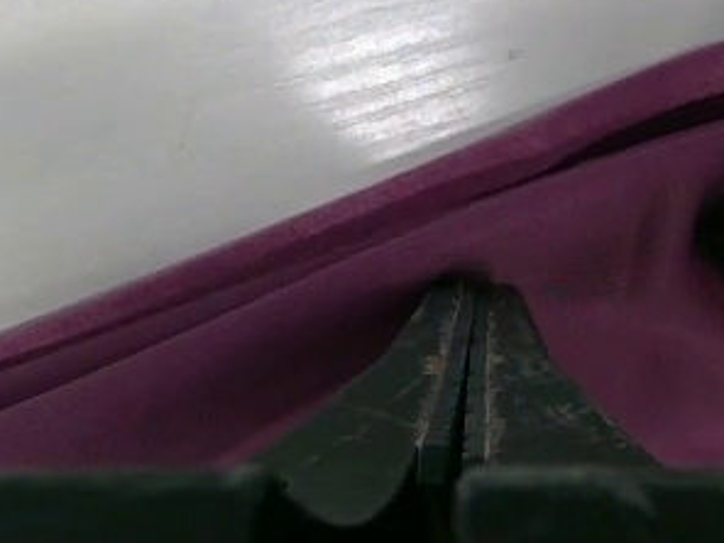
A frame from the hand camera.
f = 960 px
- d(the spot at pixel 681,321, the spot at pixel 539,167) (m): 0.042
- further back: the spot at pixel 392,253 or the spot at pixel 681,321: spot at pixel 681,321
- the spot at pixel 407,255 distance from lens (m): 0.142
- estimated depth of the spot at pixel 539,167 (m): 0.147
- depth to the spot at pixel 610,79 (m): 0.148
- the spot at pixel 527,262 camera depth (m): 0.148
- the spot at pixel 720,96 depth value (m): 0.151
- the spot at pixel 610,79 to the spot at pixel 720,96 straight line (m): 0.020
